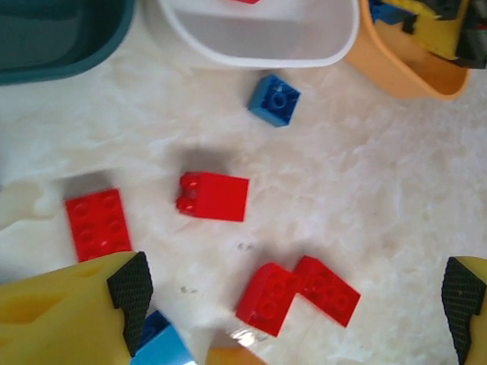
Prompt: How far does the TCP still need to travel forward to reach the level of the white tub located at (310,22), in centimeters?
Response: 28.7 centimeters

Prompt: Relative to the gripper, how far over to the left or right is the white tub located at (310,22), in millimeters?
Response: 12 millimeters right

